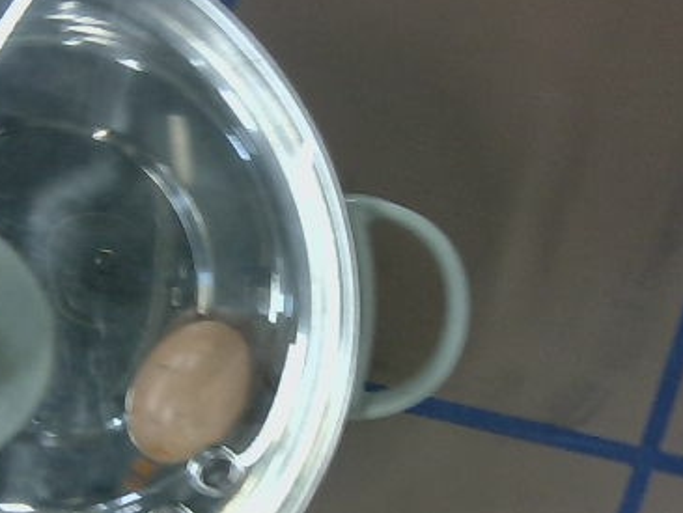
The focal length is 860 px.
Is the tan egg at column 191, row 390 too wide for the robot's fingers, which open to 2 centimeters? yes
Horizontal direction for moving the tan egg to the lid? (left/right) left
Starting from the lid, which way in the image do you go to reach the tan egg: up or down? down
